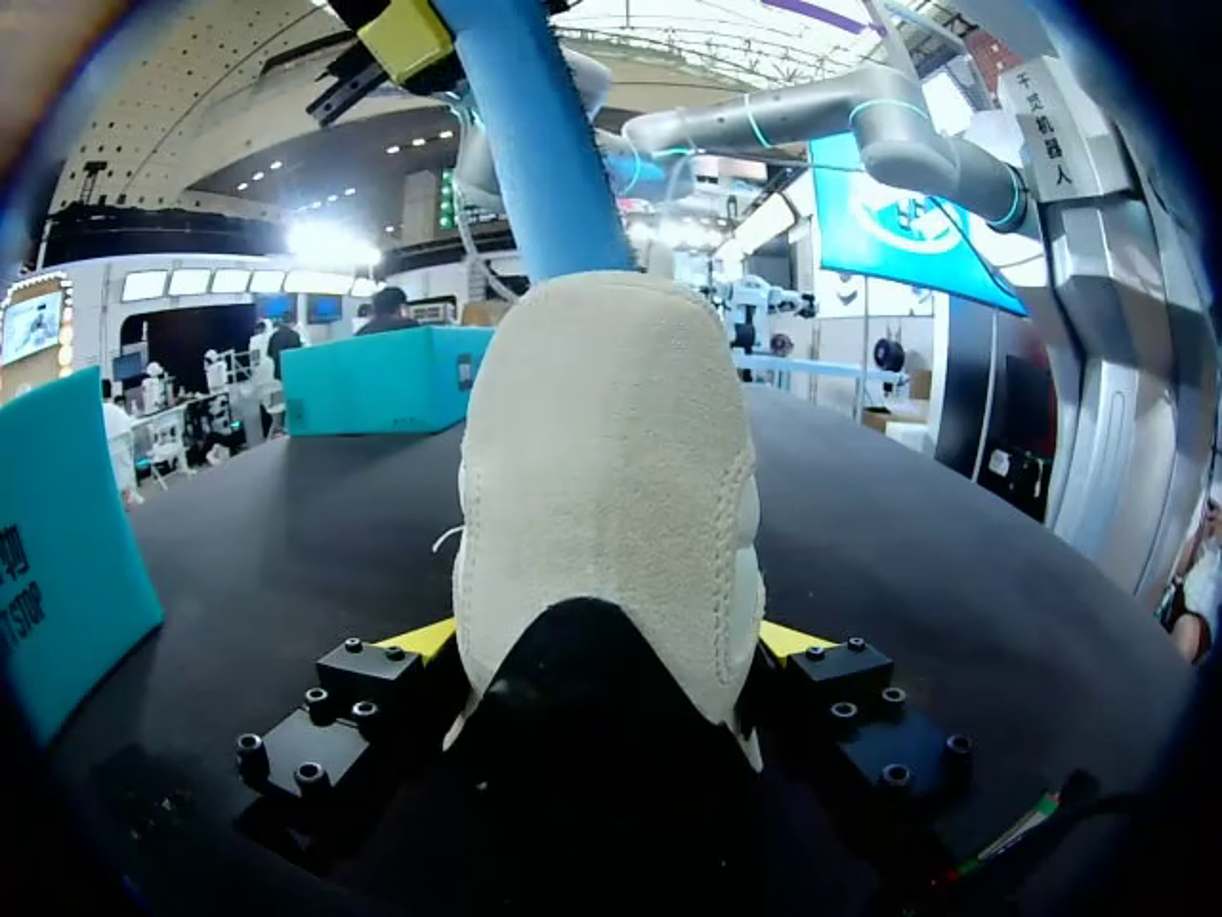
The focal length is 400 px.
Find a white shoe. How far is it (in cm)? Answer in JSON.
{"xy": [608, 457], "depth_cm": 7.2}
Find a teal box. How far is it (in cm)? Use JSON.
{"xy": [396, 381], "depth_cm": 47.2}
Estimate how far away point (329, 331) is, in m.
4.747
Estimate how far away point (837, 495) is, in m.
0.300
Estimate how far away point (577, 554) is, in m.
0.071
